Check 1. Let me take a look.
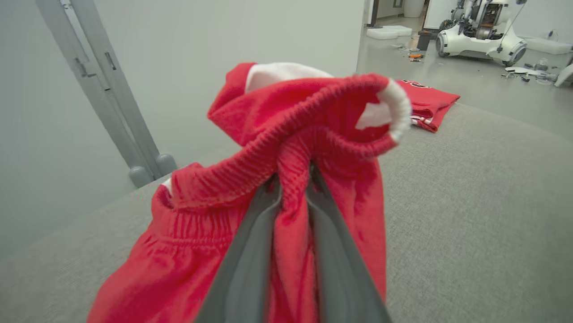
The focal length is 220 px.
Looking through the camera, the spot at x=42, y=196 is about 44.4 cm away.
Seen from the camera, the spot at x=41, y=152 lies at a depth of 41.6 cm.
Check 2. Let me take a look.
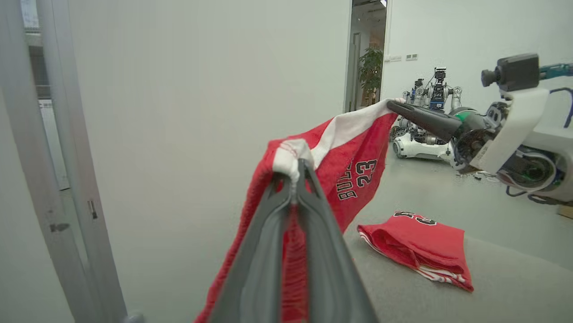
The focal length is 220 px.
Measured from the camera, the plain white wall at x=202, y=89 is 48.5 cm away.
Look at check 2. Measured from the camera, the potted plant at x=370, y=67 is 428.1 cm away.
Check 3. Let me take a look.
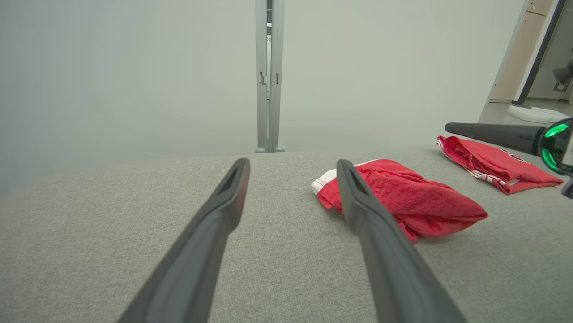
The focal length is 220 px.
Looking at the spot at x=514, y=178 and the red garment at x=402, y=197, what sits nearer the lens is the red garment at x=402, y=197.
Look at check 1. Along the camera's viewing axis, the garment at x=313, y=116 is 8.6 cm out.
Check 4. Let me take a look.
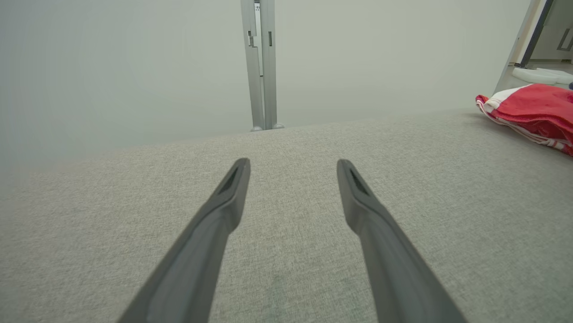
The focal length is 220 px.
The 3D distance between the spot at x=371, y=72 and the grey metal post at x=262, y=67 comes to 35.5 cm.
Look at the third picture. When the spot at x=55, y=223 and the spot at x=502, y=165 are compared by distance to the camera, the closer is the spot at x=55, y=223.
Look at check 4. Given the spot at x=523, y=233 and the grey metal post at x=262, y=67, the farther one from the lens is the grey metal post at x=262, y=67.
